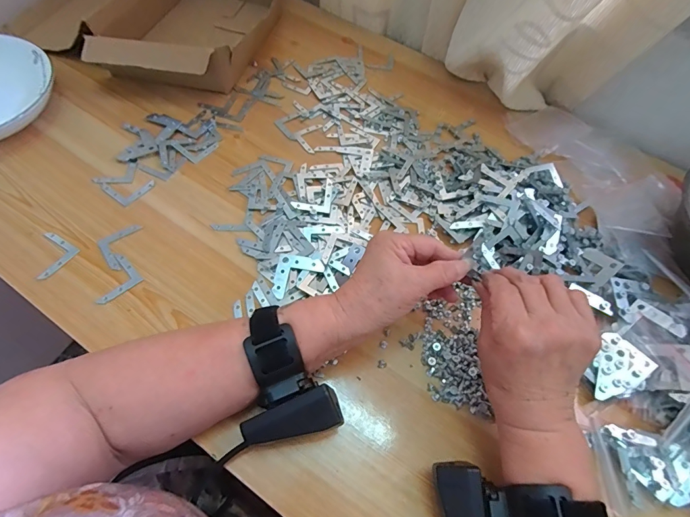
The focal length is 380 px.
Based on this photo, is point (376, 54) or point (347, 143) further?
point (376, 54)

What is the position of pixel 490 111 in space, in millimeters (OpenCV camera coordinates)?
(212, -215, 551)

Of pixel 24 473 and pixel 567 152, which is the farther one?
pixel 567 152

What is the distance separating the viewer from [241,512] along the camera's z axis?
0.37 metres

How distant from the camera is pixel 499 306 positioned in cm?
26.2

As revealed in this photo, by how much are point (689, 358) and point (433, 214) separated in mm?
267

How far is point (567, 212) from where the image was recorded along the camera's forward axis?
1.370ft

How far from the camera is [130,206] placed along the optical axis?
40.8cm

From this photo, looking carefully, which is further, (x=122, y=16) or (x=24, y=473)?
(x=122, y=16)

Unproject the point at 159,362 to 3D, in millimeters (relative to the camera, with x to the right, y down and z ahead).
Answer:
(-128, 72, 260)

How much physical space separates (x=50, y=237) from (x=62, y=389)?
0.21 meters

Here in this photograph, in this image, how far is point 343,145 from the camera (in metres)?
0.48

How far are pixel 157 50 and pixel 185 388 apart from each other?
0.43 metres

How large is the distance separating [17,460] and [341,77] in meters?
0.55

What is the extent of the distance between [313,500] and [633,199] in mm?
485

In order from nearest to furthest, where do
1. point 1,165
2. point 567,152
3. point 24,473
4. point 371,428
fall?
point 24,473
point 371,428
point 1,165
point 567,152

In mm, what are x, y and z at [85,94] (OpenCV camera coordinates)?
(-344, -218, 500)

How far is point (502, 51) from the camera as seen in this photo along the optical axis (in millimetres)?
459

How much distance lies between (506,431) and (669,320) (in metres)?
0.23

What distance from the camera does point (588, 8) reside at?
1.269ft

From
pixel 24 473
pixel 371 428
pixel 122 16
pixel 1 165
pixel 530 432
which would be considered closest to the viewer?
pixel 24 473

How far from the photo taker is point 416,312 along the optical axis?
1.199 feet

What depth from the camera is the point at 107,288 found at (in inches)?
13.94
